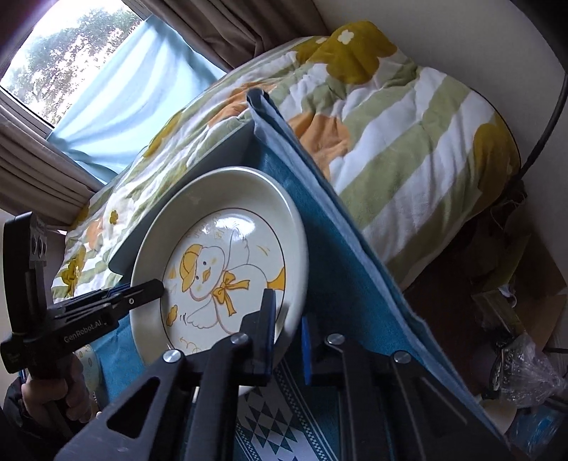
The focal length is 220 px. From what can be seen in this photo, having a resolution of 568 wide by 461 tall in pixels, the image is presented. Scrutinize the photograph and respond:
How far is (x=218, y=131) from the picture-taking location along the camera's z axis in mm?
468

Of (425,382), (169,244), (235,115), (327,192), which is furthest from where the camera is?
(235,115)

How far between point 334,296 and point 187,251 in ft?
0.430

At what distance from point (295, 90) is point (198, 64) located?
0.872 metres

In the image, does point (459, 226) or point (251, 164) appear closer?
point (251, 164)

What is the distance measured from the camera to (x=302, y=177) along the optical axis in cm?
13.3

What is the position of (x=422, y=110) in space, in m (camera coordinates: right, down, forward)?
(0.294, -0.281, 0.331)

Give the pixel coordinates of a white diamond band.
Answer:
[277, 422]

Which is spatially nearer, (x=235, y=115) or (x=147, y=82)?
(x=235, y=115)

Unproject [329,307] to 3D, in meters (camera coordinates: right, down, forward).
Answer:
(0.027, 0.039, 0.123)

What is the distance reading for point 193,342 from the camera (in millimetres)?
144

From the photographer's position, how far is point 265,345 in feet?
0.251

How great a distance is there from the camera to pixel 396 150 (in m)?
0.323

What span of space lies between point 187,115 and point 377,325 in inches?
34.96

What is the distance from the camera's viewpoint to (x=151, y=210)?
188 mm

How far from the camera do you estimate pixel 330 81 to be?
42.5 centimetres

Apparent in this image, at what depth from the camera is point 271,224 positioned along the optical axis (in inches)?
5.71

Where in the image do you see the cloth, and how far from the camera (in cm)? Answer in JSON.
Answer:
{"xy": [341, 270], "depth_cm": 12.5}
